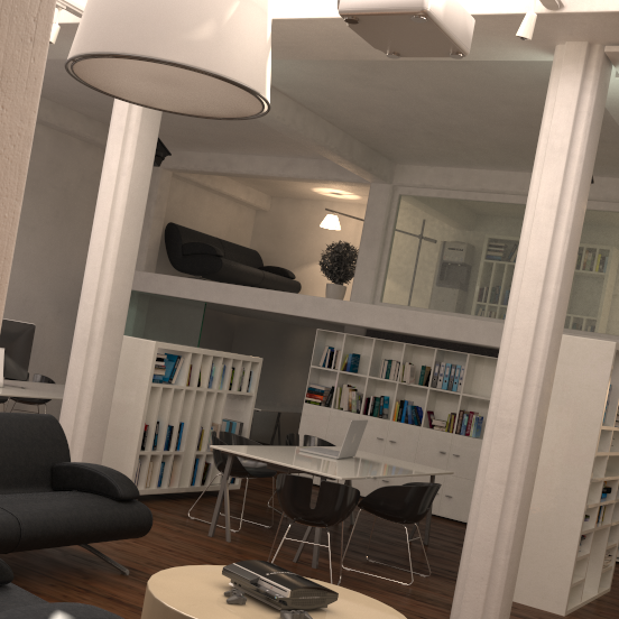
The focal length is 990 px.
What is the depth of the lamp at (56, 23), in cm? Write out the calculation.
Edge pixels: (58, 7), (52, 44)
Physical span ≈ 36.0 cm
Span in the image = √((58 − 52)² + (44 − 7)²) = 37 px
Depth = focal length × physical span / span in the image = 990 × 36.0 / 37 = 963.2 cm
